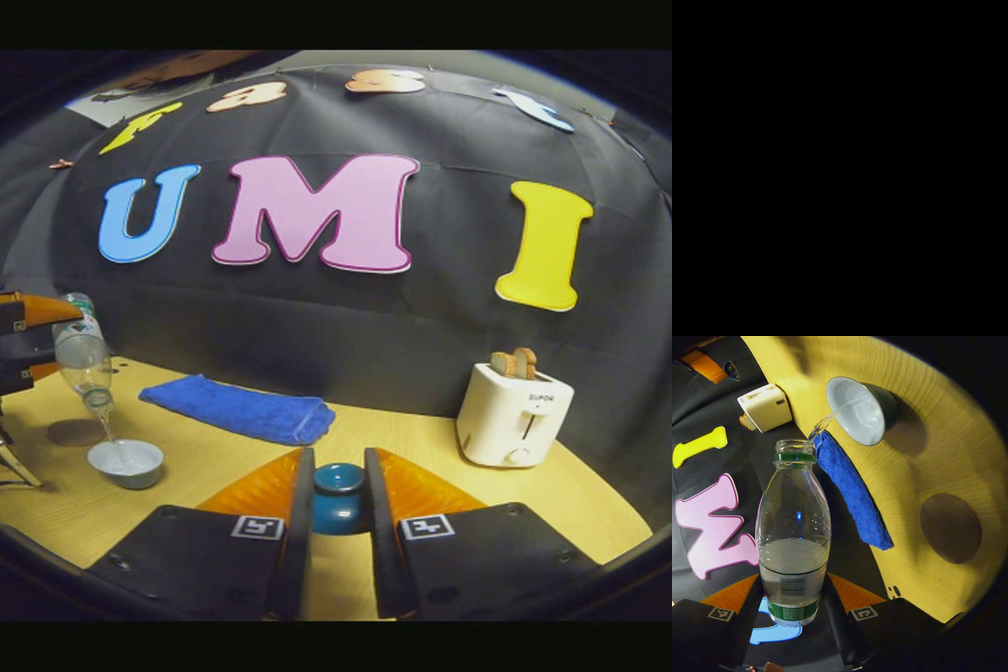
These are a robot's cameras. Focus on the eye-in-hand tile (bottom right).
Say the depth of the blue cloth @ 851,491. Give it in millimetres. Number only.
379
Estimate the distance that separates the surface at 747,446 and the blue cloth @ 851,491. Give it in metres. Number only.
0.416
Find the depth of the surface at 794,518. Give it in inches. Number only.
3.6
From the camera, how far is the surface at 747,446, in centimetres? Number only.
43.5
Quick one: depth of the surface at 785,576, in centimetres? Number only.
9.1
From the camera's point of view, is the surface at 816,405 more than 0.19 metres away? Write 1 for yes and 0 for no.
1
